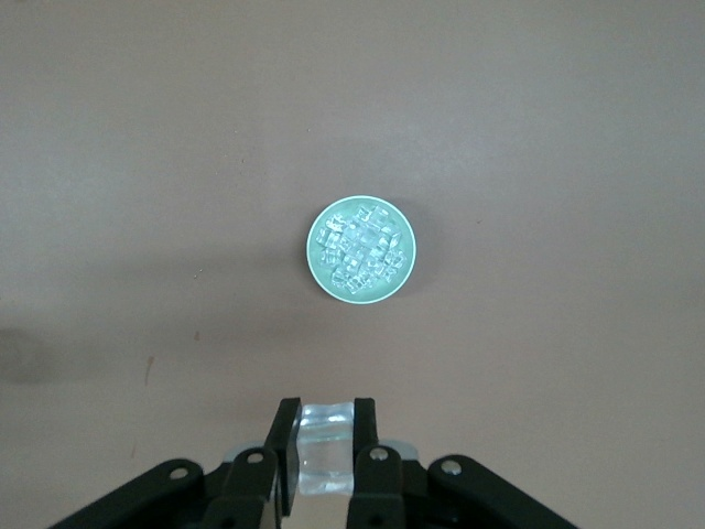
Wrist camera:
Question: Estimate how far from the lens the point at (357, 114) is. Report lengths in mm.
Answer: 548

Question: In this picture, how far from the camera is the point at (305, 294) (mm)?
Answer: 588

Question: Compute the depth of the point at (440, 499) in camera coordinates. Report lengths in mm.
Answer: 104

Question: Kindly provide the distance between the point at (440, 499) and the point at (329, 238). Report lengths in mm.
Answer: 455

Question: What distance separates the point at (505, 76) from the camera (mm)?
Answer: 540

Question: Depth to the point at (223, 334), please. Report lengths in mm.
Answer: 598

